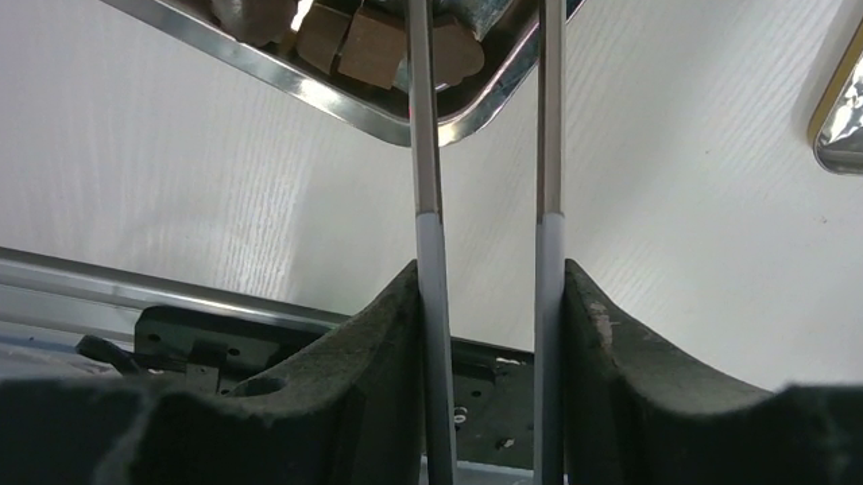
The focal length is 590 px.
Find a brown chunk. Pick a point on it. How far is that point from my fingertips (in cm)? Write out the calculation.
Where the fingertips would meet: pixel (493, 267), depth: about 14.9 cm
Brown chunk: pixel (322, 30), depth: about 20.1 cm
Forward = object depth - fingertip depth = 20.1 - 14.9 = 5.2 cm
Right of the fingertips: about -6.0 cm
Down from the fingertips: about -7.5 cm
Straight-line distance = sqrt(forward^2 + right^2 + down^2) = sqrt(5.2^2 + (-6.0)^2 + (-7.5)^2) = 10.9 cm
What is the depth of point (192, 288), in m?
0.300
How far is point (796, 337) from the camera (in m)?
0.356
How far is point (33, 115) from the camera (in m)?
0.234
